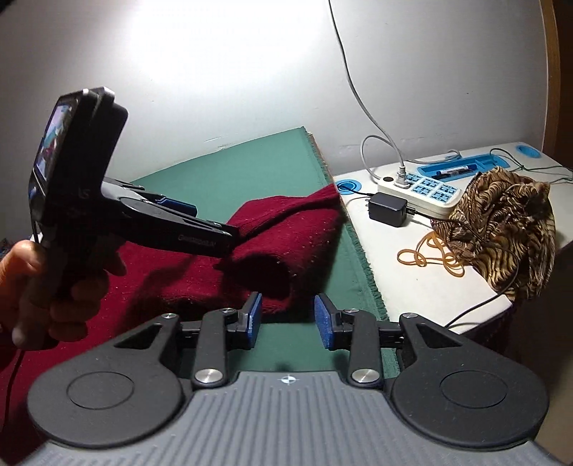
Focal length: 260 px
The z-distance from the camera to pixel <498, 131> is 58.3 centimetres.
In camera coordinates, the white side table @ <411, 283> has a depth of 35.8 centimetres.
The camera's distance to the power strip @ <419, 186> comes out to 46.4 centimetres.
The range from the camera to pixel <385, 436> is 3.9 centimetres.
